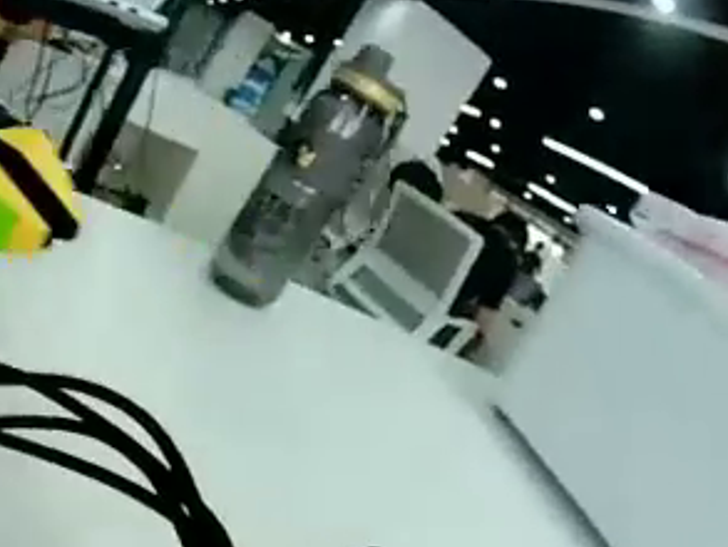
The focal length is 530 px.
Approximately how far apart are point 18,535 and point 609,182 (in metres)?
5.63

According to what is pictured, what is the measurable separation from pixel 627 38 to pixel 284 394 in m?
3.94

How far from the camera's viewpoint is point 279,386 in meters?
0.35

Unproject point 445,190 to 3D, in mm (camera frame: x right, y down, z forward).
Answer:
(497, -493, 3084)

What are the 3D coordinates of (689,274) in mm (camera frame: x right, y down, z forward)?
(340, -9, 467)

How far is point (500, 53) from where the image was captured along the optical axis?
4896 millimetres

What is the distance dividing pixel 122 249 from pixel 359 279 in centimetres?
183.3

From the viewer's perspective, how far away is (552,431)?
1.840 ft

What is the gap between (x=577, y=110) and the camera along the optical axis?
15.786 feet

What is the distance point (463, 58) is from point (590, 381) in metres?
4.96

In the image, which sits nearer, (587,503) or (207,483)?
(207,483)

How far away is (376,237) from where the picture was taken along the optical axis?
2203mm

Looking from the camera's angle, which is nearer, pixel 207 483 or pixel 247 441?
pixel 207 483

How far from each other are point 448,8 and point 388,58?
4.94 meters

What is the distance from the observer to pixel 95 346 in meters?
0.25

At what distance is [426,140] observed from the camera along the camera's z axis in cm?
505.1

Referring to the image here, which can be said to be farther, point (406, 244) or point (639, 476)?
point (406, 244)

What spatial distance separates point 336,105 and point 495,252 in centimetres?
196.3

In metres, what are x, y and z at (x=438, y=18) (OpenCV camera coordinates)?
(0.828, -2.440, 4.642)

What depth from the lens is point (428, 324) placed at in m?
2.02

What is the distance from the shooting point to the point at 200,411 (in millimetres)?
263

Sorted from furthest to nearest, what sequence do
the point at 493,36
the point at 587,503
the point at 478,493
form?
the point at 493,36, the point at 587,503, the point at 478,493

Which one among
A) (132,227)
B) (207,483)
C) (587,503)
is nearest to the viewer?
(207,483)
